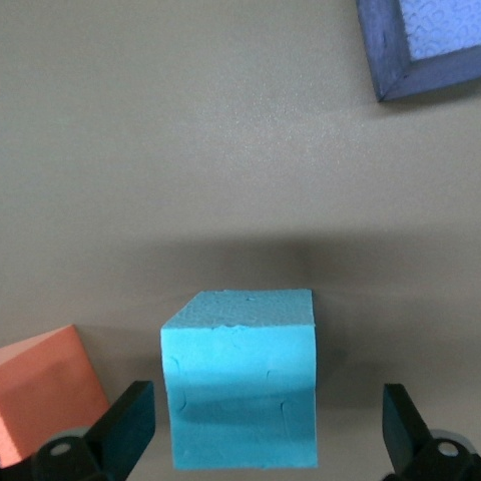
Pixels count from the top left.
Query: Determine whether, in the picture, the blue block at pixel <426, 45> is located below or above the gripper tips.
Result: above
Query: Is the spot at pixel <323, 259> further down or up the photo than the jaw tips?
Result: up
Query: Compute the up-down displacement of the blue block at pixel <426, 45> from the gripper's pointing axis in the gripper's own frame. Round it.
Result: up 5 inches
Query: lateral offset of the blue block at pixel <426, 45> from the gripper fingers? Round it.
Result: right 2 inches
